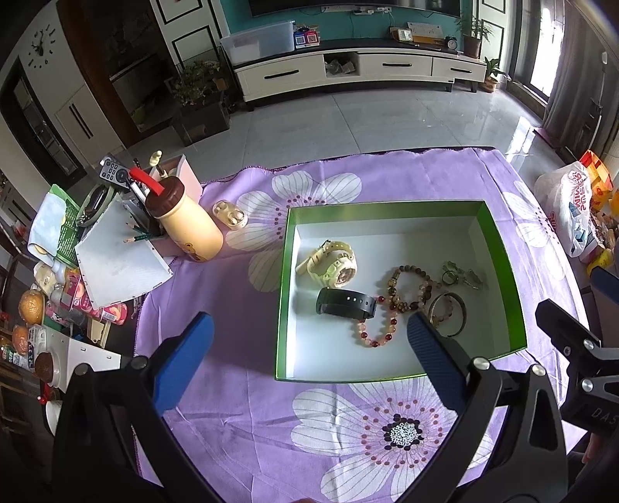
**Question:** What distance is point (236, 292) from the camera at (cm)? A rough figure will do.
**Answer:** About 33 centimeters.

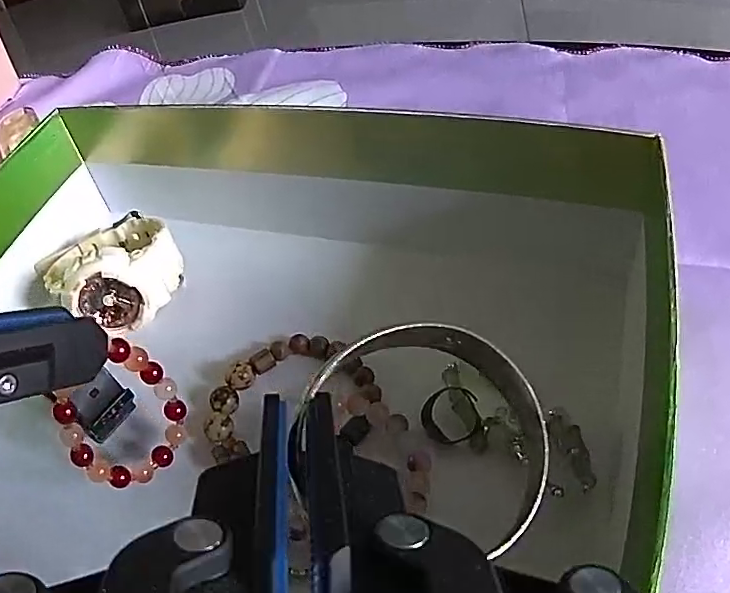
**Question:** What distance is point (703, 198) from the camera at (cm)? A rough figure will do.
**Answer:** About 27 centimeters.

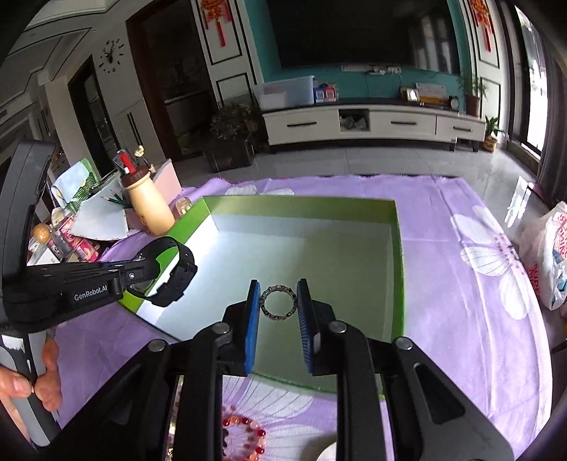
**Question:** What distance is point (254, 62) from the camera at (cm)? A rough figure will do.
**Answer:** About 151 centimeters.

